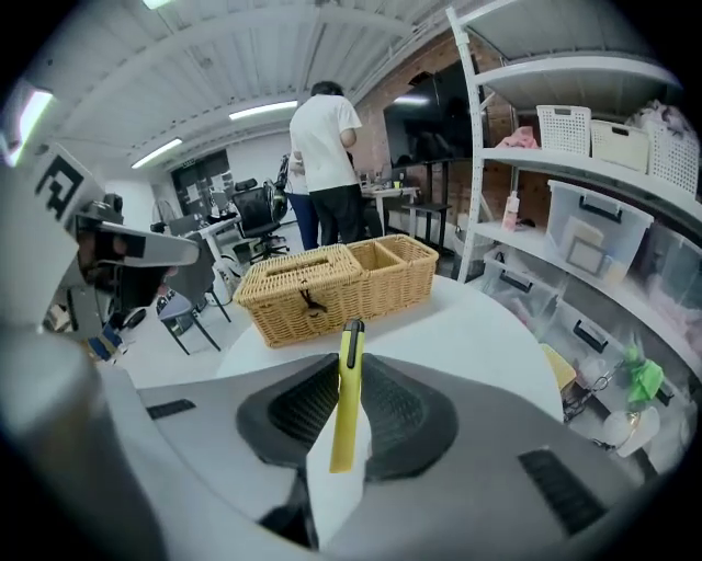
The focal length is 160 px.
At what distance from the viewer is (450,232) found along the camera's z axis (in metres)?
1.756

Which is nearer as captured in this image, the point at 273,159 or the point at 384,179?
the point at 384,179

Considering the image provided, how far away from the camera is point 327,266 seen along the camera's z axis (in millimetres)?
239

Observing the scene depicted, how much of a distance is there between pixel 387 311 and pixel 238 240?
4.688 meters

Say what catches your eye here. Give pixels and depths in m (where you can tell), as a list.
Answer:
- utility knife [347, 412]
- basket [329, 285]: 0.213 m

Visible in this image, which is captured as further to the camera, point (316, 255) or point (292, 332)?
point (316, 255)

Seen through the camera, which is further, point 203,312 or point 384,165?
point 384,165

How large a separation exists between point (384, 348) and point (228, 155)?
19.416 feet

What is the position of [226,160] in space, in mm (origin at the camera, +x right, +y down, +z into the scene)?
(-3581, -3364, 3420)

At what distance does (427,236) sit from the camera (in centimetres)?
179.6

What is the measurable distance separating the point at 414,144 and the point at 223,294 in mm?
2431

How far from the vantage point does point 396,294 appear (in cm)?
26.1

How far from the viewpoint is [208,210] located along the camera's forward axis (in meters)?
3.976

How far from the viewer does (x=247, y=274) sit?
252mm

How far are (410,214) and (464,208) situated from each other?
2.425 ft

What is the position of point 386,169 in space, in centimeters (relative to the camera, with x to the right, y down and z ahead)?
(45.2, -149.2, 199.1)

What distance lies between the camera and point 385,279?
0.787 ft

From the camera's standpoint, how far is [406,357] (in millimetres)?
207
